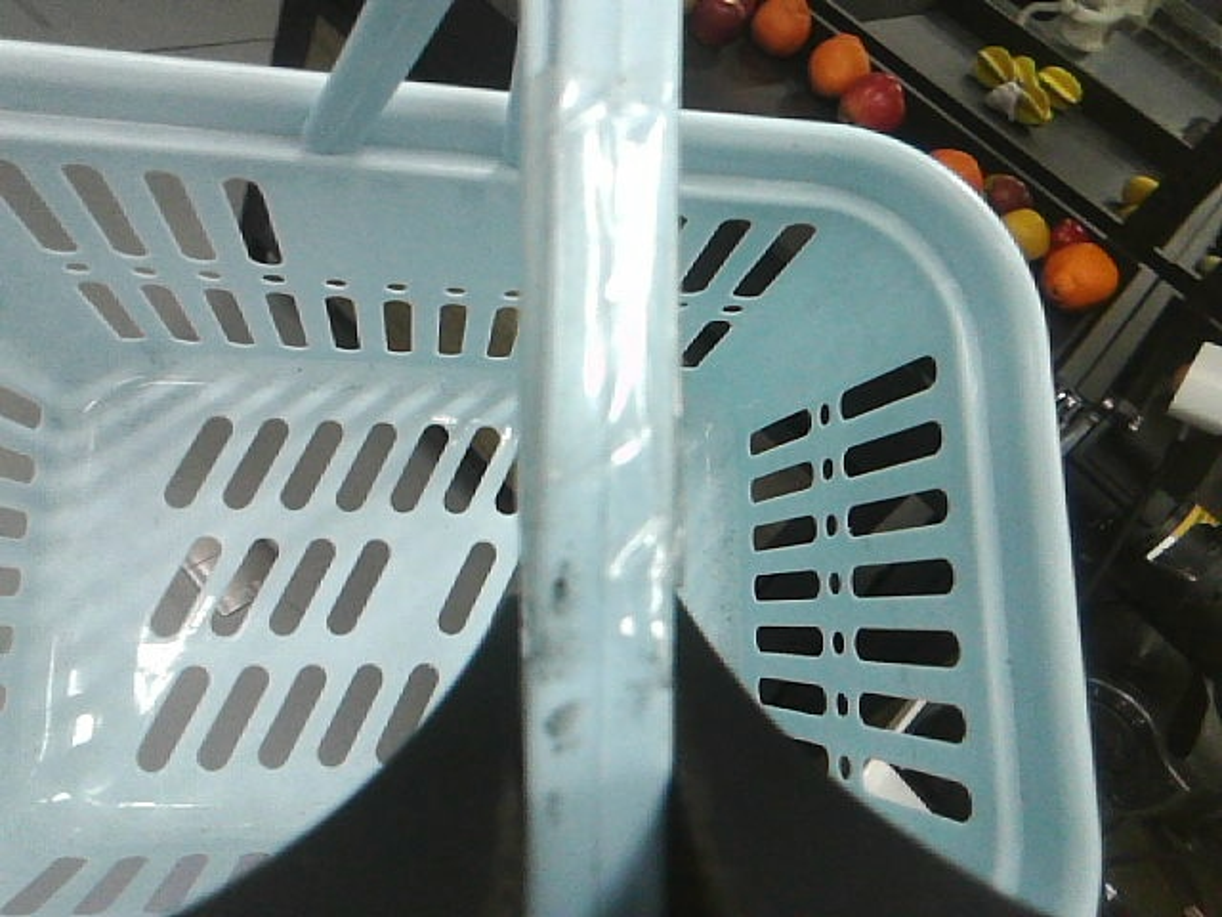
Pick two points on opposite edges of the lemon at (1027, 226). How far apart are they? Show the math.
Real size: about 6.8 cm
Opposite edges: (1018, 210), (1043, 253)
Apparent size = sqrt((1043 - 1018)^2 + (253 - 210)^2) = 50 px
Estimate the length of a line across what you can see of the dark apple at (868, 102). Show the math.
Real size: about 8.9 cm
Opposite edges: (841, 102), (904, 102)
Apparent size = 904 - 841 = 63 px
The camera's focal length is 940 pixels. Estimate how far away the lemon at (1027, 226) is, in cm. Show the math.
Distance from the camera = focal length * real size / apparent size = 940 * 6.8 / 50 = 127.8 cm
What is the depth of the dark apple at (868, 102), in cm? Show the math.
Distance from the camera = focal length * real size / apparent size = 940 * 8.9 / 63 = 132.8 cm
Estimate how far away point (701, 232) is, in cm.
23.5
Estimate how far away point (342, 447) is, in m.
0.326
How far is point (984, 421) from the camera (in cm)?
21.4
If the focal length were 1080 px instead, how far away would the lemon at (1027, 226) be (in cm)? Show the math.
Distance from the camera = focal length * real size / apparent size = 1080 * 6.8 / 50 = 146.9 cm
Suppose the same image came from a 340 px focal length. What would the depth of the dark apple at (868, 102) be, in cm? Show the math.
Distance from the camera = focal length * real size / apparent size = 340 * 8.9 / 63 = 48.0 cm
